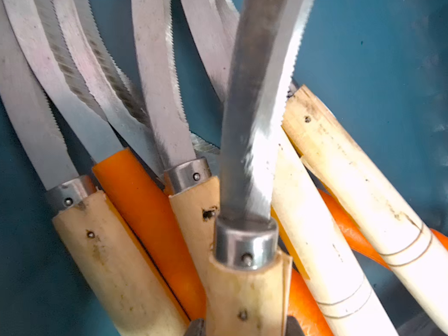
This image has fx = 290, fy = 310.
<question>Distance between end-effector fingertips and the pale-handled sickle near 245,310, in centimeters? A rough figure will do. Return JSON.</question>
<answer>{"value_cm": 4}</answer>
